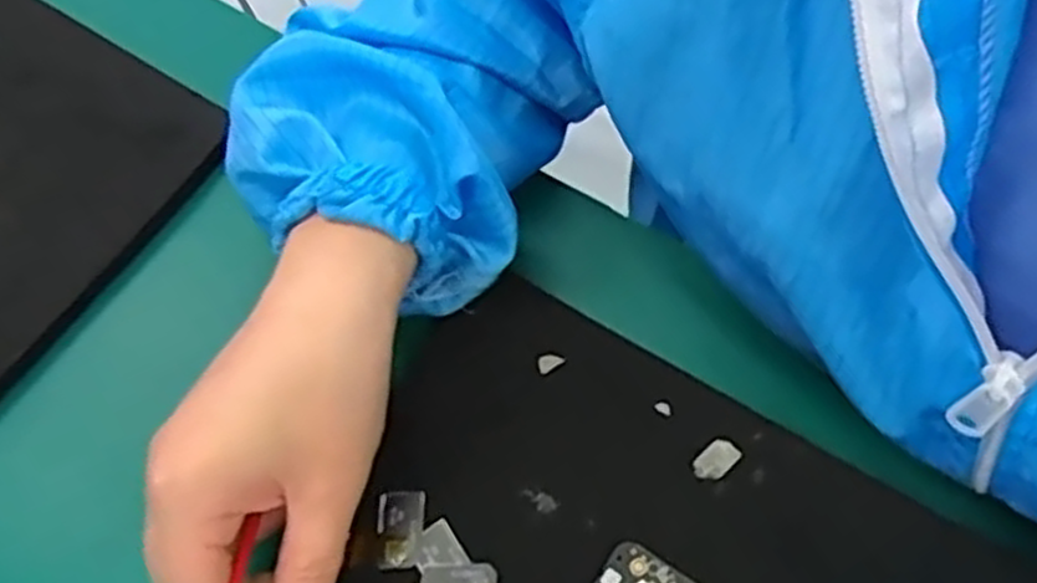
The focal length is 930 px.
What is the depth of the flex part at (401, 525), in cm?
32.5
